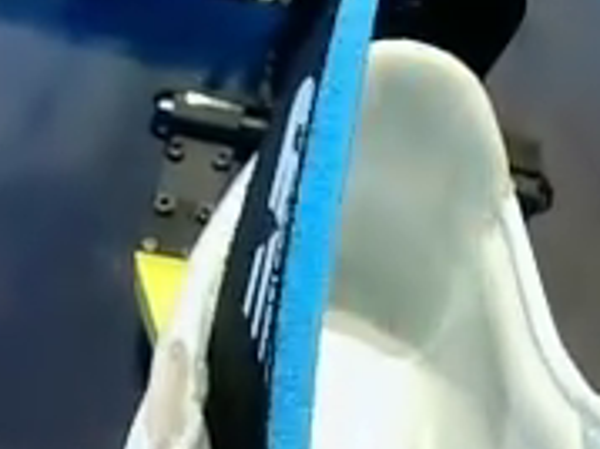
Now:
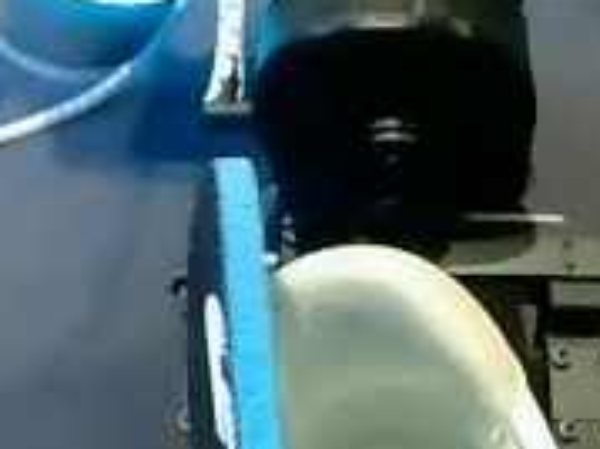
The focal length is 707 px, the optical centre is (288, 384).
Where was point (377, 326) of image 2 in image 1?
[415, 115]
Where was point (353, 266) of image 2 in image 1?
[424, 54]
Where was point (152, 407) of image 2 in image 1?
[71, 228]
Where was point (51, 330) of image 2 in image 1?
out of view
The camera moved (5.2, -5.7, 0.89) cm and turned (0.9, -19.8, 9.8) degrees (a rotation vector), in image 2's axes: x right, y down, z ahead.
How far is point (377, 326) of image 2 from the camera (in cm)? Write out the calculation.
Same point in image 1: (415, 115)
Lens distortion: too large to triangulate
Estimated depth ≈ 12.7 cm
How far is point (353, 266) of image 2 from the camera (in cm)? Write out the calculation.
Same point in image 1: (424, 54)
Lens distortion: too large to triangulate
Estimated depth ≈ 12.0 cm
